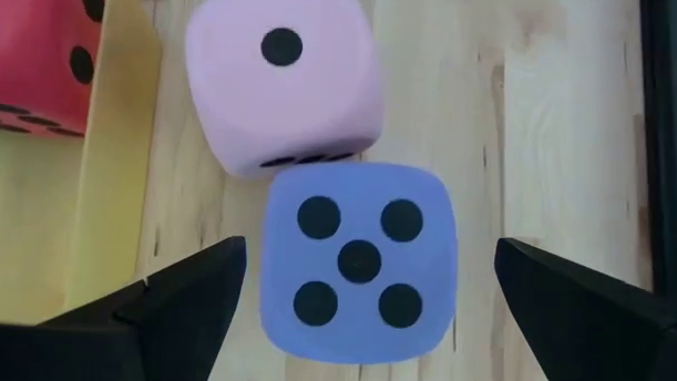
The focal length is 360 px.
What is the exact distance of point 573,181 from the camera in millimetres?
229

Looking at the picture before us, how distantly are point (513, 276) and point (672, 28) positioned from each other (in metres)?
0.245

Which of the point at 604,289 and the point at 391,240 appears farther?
the point at 391,240

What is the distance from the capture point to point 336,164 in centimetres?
14.7

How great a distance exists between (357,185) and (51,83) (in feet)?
0.465

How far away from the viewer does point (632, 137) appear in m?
0.233

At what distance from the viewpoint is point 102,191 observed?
0.168 meters

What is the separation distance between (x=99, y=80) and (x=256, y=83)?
0.242 ft

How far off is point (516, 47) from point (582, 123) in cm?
6.6

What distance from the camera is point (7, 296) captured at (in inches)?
8.24

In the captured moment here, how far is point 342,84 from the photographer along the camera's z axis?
0.484 feet

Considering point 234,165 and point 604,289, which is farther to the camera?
point 234,165

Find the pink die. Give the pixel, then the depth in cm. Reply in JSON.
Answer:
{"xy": [284, 78], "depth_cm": 14.6}

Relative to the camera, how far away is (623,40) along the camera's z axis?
0.785 feet

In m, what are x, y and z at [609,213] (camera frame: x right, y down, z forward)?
(0.174, 0.014, 0.228)

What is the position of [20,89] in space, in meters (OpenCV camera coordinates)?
(-0.135, -0.043, 0.152)

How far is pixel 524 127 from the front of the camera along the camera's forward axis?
23.2cm
